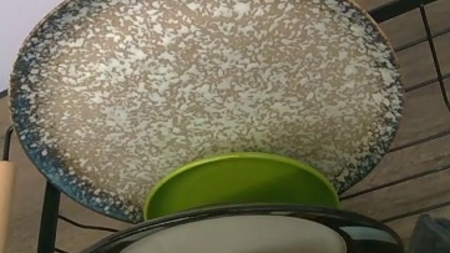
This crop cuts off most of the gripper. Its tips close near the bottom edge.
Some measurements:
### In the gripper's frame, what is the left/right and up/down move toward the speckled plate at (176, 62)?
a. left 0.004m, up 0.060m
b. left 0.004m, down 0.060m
b

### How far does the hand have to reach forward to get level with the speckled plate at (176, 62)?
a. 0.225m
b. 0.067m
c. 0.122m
a

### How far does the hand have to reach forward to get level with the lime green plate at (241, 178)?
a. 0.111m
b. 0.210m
b

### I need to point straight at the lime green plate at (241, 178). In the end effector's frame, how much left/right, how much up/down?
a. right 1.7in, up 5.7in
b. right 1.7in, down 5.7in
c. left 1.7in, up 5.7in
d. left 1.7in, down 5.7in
b

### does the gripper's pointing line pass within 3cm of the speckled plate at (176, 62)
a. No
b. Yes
a

